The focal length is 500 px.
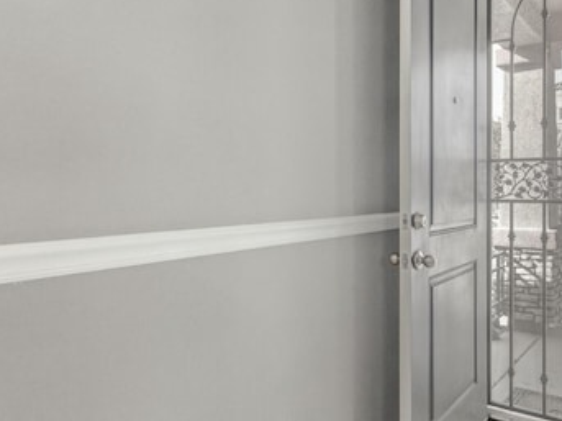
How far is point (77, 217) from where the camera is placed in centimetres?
98

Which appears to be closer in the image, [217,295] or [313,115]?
[217,295]

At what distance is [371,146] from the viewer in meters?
1.80

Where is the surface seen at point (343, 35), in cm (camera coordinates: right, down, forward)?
(21, -59, 164)

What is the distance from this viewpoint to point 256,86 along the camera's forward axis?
4.37ft

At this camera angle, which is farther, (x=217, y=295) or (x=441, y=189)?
(x=441, y=189)

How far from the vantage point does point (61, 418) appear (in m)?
0.97

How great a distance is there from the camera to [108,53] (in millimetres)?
1005

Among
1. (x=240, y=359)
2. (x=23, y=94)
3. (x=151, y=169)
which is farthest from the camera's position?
(x=240, y=359)

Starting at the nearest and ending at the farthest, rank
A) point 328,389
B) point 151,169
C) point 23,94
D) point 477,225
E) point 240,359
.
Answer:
1. point 23,94
2. point 151,169
3. point 240,359
4. point 328,389
5. point 477,225

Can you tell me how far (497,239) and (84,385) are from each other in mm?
1953

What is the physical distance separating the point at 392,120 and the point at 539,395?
1.46 m

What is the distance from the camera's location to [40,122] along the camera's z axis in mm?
911

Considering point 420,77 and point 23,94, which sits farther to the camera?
point 420,77

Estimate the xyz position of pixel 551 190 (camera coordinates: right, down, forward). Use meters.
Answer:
(1.23, -0.09, 2.14)

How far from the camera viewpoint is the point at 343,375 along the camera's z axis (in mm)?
1690

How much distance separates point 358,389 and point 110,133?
4.06 feet

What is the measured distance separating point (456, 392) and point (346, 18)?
150cm

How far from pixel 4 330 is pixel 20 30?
1.64ft

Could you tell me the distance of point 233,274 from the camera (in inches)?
50.9

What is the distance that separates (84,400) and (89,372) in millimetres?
50

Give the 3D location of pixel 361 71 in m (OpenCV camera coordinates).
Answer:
(0.29, -0.50, 1.74)

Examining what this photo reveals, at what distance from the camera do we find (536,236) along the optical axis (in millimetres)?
2205
